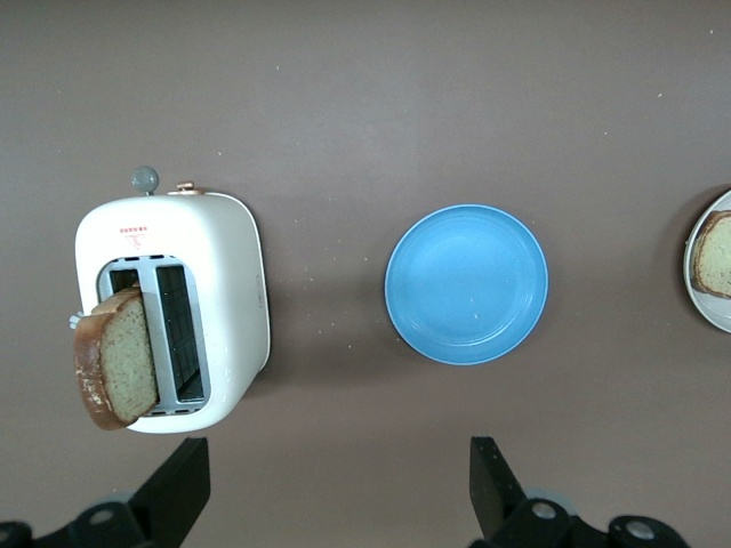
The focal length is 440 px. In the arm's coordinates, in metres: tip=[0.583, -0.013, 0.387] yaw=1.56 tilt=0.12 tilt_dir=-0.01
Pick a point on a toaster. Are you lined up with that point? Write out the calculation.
Toaster: pixel (235, 287)
Going straight down, the gripper lands at: (360, 264)
Error right in the image ≈ -0.121 m
Error up in the image ≈ 0.001 m
Image right, in the arm's axes = (cos(yaw), sin(yaw)) = (cos(1.56), sin(1.56)) = (0.011, 1.000)
Image up, in the arm's axes = (-sin(yaw), cos(yaw)) = (-1.000, 0.011)
Move = error right × image right + error up × image up = -0.121 × (0.011, 1.000) + 0.001 × (-1.000, 0.011) = (-0.002, -0.121) m
New position = tip + move = (0.583, -0.013) + (-0.002, -0.121) = (0.581, -0.134) m
Length of the move = √((-0.002)² + (-0.121)²) = 0.121 m
Lined up (within 0.02 m)? 0.121 ≥ 0.02, so no
